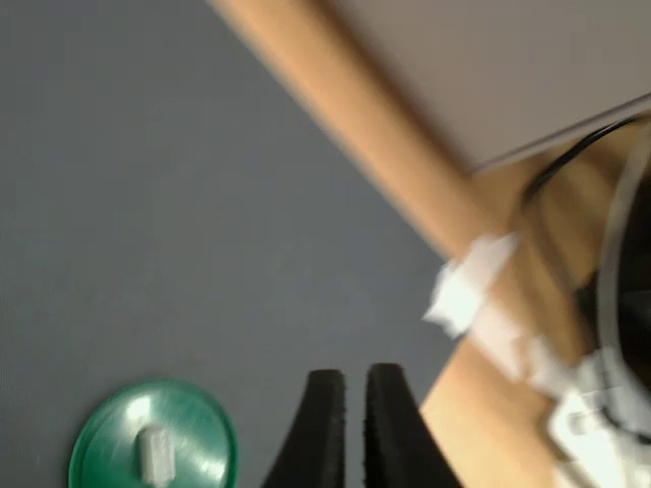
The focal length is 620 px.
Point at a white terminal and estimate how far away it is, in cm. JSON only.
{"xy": [157, 468], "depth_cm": 32.4}
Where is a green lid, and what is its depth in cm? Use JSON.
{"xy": [105, 462], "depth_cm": 31.8}
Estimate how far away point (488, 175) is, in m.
0.471
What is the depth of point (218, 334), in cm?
35.7
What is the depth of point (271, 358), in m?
0.368
